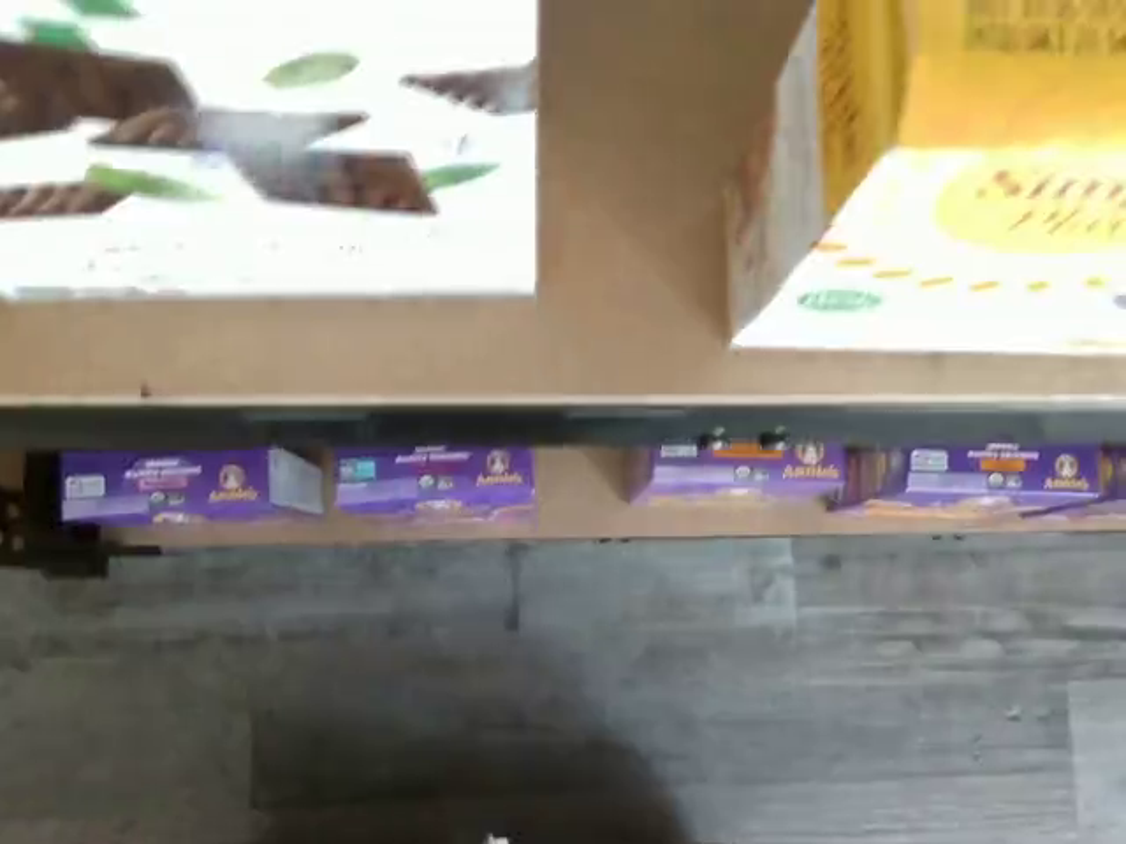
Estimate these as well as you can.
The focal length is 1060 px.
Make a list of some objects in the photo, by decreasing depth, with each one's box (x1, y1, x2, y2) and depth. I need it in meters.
1. purple box: [834, 443, 1107, 519], 0.767 m
2. purple box: [632, 441, 846, 505], 0.752 m
3. purple box: [334, 445, 535, 520], 0.742 m
4. purple box: [62, 448, 324, 524], 0.739 m
5. white and brown box: [0, 0, 538, 299], 0.193 m
6. yellow and white box: [735, 0, 1126, 353], 0.192 m

